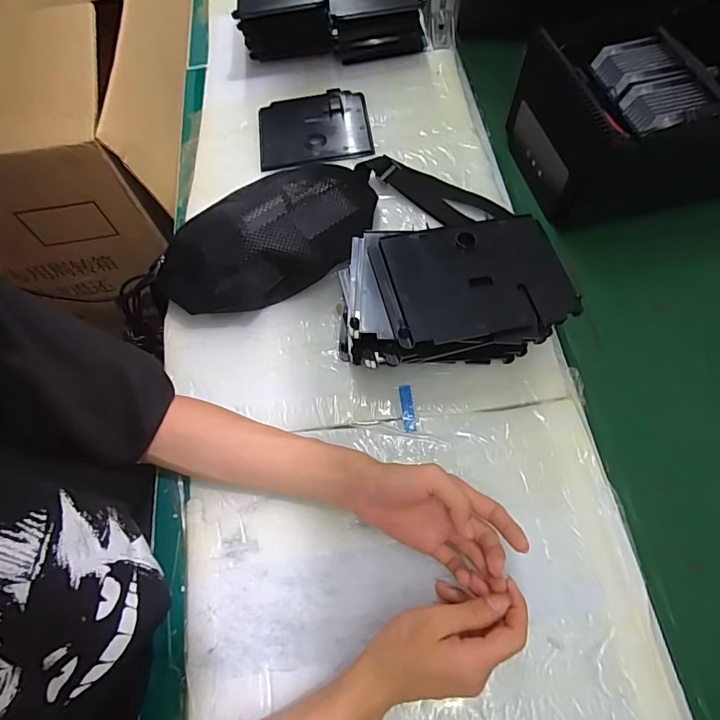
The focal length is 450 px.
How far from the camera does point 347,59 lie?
2.306 ft

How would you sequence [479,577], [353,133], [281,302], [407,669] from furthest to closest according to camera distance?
[353,133] → [281,302] → [479,577] → [407,669]

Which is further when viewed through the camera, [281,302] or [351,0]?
[351,0]

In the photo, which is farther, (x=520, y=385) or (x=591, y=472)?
(x=520, y=385)

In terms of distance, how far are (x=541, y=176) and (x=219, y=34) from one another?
24.11 inches

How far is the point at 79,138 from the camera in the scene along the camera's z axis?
50.9 centimetres

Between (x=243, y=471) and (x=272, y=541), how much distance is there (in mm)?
73

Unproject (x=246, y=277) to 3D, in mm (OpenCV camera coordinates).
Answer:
(-121, -88, 475)

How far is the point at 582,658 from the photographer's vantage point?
358 millimetres

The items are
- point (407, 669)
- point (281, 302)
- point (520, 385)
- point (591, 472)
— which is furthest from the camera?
point (281, 302)

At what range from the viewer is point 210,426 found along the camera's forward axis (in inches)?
16.18

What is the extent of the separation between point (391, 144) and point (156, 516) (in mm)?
548

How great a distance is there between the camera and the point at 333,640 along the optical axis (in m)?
0.380

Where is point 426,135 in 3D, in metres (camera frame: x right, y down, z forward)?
(0.093, -0.314, 0.625)

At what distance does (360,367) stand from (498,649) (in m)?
0.274

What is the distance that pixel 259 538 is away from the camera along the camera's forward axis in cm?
42.0

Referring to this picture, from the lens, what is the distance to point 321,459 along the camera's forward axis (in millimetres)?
395

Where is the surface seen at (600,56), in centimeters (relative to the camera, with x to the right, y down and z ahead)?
(28.4, -35.8, 52.7)

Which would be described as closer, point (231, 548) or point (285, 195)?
point (231, 548)

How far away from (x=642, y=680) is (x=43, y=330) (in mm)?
519

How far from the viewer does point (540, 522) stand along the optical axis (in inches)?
15.83

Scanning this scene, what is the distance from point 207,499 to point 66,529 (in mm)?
153

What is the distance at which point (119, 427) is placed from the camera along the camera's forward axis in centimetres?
37.8
